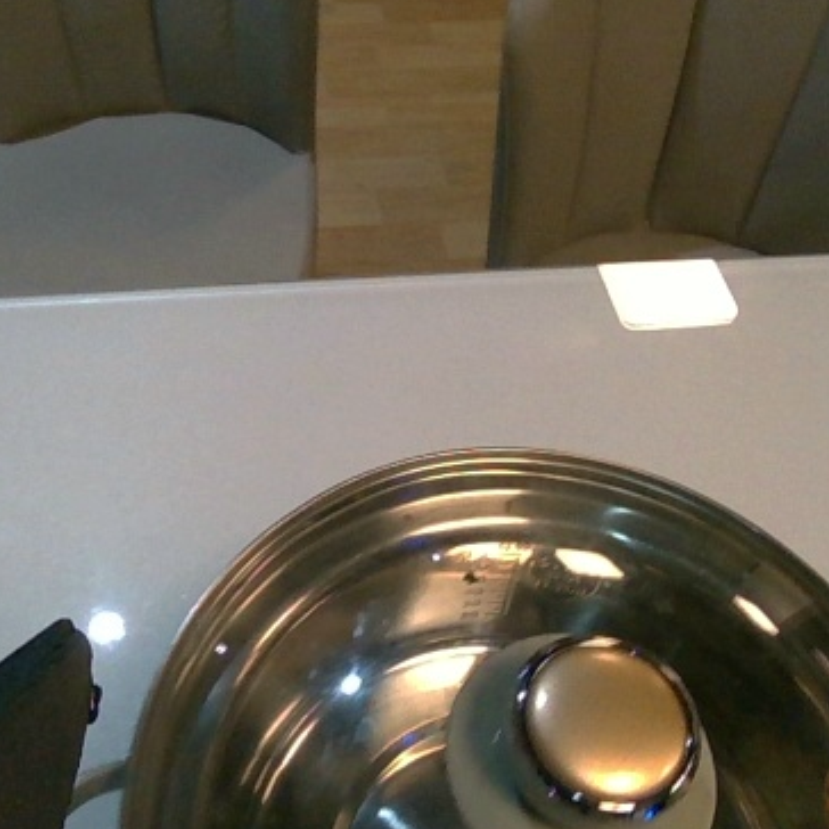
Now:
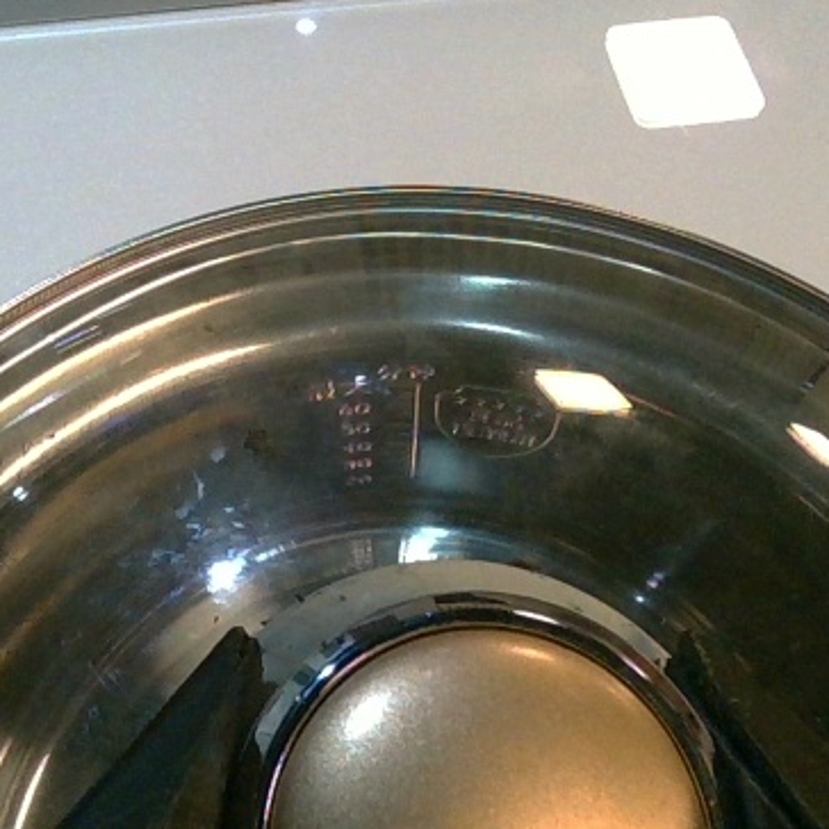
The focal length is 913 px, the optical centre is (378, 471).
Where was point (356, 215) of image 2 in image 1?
[489, 463]
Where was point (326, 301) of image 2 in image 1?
[472, 509]
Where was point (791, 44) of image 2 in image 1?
[743, 321]
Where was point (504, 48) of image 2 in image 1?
[538, 319]
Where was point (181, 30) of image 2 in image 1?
[307, 299]
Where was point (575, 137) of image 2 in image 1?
[590, 384]
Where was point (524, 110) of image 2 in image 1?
[554, 364]
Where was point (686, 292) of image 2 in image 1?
[669, 510]
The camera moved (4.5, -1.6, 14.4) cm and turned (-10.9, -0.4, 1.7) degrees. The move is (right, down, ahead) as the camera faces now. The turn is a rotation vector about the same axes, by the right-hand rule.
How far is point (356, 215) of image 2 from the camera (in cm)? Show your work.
Match in image 1: (489, 463)
Lens distortion: small
Without the rotation = (489, 463) rotated by (10.9, 0.4, -1.7) degrees = (495, 283)
Parallax in x = 495 − 356 = 139 px
Pixels from centre = 495 − 378 = 117 px
Depth = (focal length × move right − pixels from centre × move ahead) ÷ parallax = (913 × 4.5 − 117 × 14.4) ÷ 139 = (4108.5 − 1684.8) ÷ 139 = 2423.7 ÷ 139 = 17.4 cm
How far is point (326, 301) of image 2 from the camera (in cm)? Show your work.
Match in image 1: (472, 509)
Lens distortion: small
Without the rotation = (472, 509) rotated by (10.9, 0.4, -1.7) degrees = (478, 331)
Parallax in x = 478 − 326 = 152 px
Pixels from centre = 478 − 378 = 100 px
Depth = (focal length × move right − pixels from centre × move ahead) ÷ parallax = (913 × 4.5 − 100 × 14.4) ÷ 152 = (4108.5 − 1440) ÷ 152 = 2668.5 ÷ 152 = 17.6 cm
